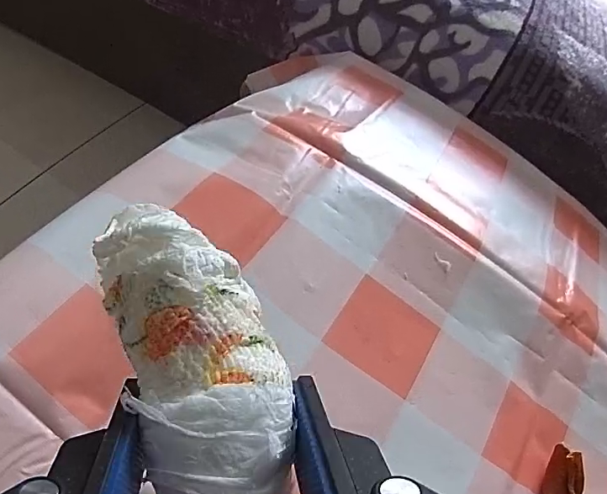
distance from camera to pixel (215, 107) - 66.4 centimetres
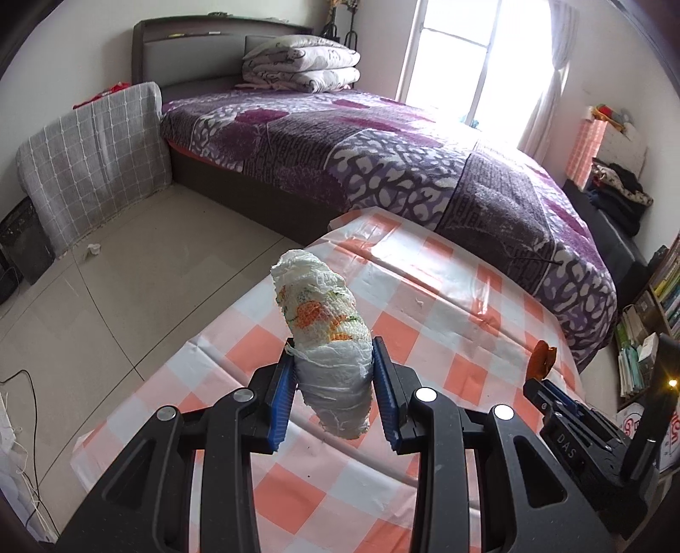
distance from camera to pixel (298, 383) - 10.2 centimetres
